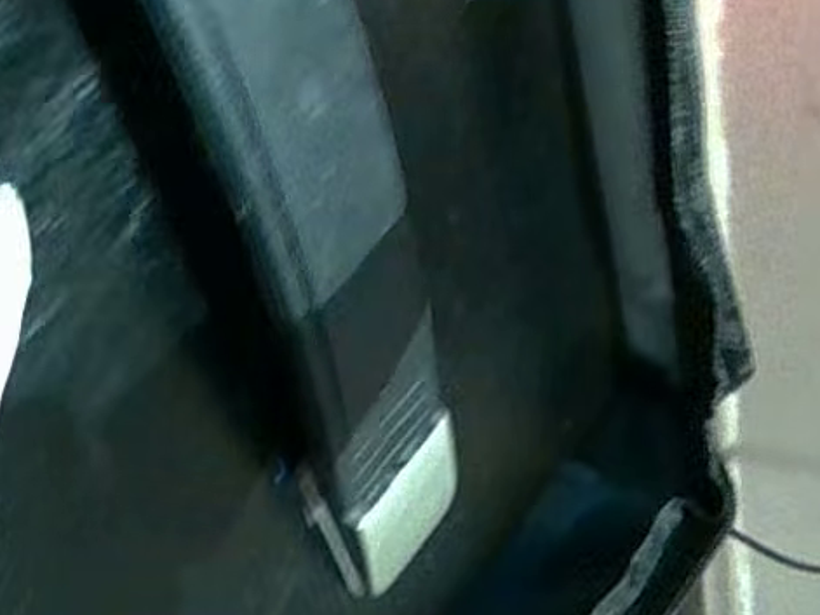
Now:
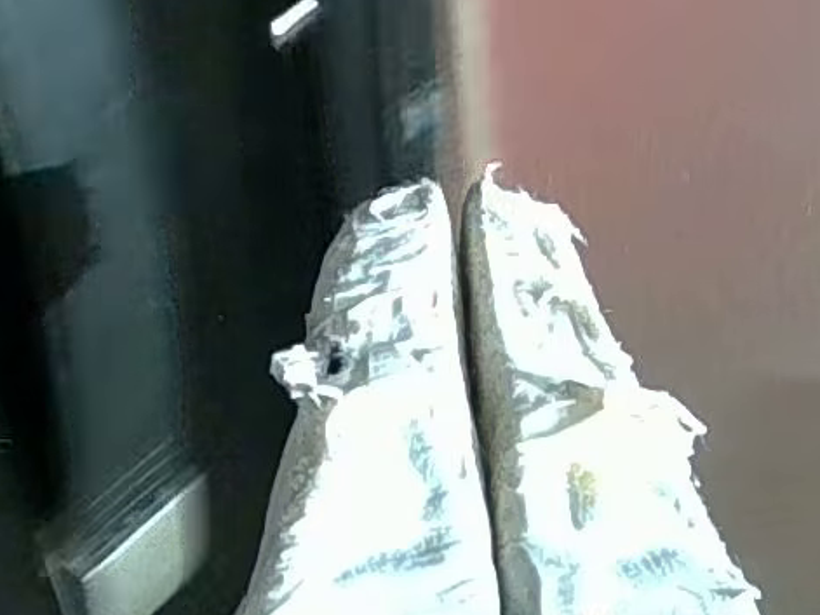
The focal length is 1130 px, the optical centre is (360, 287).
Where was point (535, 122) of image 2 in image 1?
out of view
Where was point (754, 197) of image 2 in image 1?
out of view
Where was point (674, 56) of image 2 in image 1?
out of view
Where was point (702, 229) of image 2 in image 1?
out of view
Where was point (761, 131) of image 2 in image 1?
out of view
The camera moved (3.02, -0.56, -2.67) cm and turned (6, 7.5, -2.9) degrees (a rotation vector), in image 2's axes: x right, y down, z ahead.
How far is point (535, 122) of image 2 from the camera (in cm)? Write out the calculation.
Same point in image 1: out of view, so can't triangulate
Depth ≈ 46.7 cm
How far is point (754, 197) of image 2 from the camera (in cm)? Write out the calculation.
Same point in image 1: out of view, so can't triangulate
Depth ≈ 42.3 cm
